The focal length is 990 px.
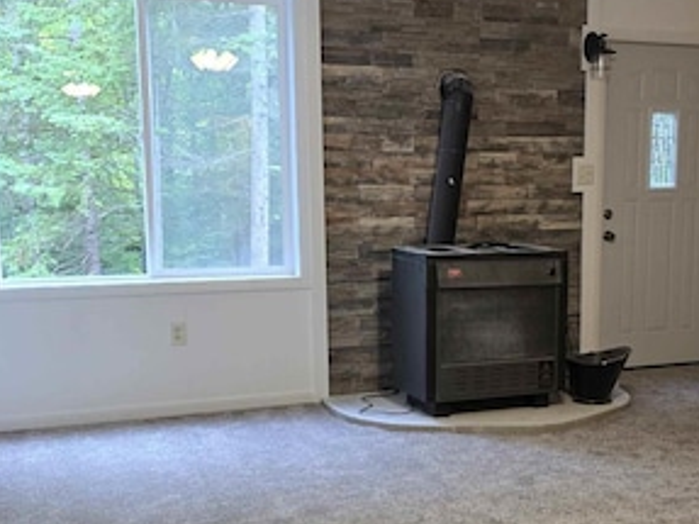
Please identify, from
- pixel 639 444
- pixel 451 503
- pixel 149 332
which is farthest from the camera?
pixel 149 332

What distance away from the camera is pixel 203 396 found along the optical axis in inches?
201

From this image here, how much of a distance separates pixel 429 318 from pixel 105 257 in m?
1.60

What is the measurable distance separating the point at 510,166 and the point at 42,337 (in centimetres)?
257

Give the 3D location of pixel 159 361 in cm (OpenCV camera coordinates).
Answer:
(-93, 50, 503)

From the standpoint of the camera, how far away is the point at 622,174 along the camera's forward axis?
5.78 meters

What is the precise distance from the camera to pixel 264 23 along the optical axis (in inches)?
202

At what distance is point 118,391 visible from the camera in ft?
16.4

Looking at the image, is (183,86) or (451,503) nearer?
(451,503)

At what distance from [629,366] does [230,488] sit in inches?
117

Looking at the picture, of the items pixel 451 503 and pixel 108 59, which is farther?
pixel 108 59

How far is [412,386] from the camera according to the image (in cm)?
490

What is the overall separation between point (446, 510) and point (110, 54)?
9.10 feet

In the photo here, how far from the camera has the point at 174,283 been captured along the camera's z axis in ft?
16.4

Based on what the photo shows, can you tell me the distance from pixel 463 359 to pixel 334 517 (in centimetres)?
147

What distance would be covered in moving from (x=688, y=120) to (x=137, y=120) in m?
3.22

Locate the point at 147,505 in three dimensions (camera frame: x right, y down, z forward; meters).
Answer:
(-0.73, 0.89, 3.68)

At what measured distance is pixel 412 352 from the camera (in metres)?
4.88

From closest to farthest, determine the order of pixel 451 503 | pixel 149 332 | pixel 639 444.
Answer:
pixel 451 503 < pixel 639 444 < pixel 149 332

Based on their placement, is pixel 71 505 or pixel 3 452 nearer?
pixel 71 505

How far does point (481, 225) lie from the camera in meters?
5.45

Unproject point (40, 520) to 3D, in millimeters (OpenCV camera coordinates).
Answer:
(-1064, 904, 3562)

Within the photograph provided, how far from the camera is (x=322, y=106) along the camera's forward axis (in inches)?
202
